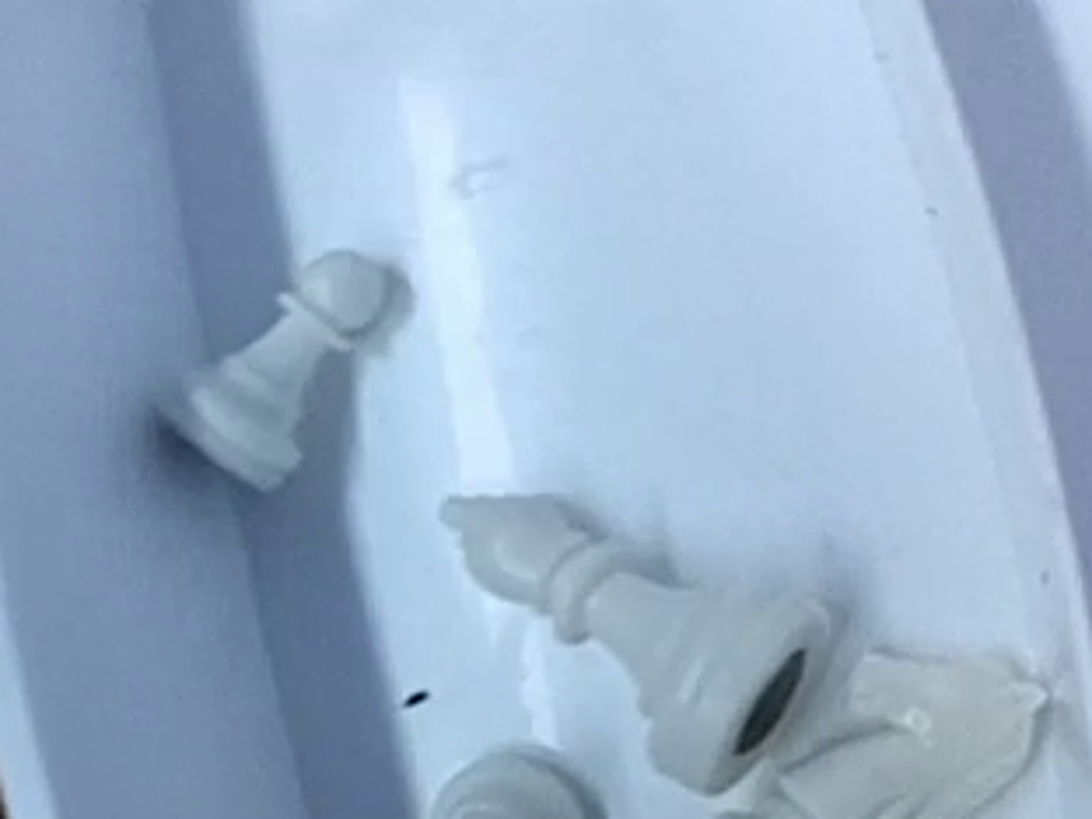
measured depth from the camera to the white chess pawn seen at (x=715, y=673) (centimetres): 9.9
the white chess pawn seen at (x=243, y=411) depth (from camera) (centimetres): 11.1
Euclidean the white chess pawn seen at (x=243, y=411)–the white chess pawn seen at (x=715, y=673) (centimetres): 5.1
